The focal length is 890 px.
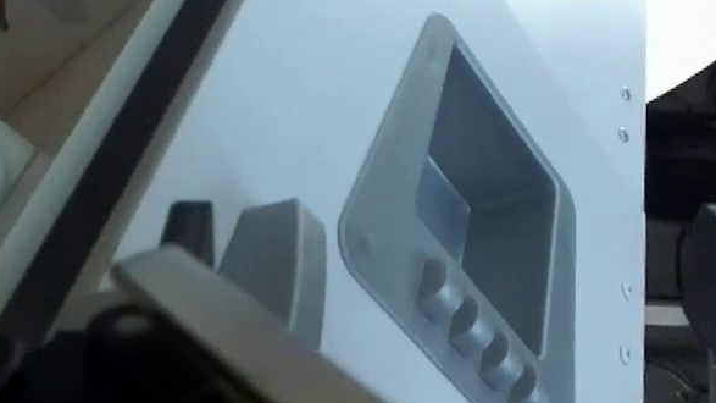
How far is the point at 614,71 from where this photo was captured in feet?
1.62

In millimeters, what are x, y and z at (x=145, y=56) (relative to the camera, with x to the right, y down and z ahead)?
(-65, -44, 266)

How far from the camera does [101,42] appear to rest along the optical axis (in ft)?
1.00

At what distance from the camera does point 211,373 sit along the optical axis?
97 mm

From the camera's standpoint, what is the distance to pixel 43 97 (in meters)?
0.32

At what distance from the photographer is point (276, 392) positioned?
0.09 meters

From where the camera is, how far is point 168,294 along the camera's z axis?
0.11 meters

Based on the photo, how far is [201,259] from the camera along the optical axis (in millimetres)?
134

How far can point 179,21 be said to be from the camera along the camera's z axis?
0.910 ft

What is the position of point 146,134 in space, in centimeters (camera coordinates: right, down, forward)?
(-6.1, -1.9, 25.2)

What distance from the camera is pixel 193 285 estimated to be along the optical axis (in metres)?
0.12

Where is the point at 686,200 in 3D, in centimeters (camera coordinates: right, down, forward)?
(57.2, -0.5, 163.6)
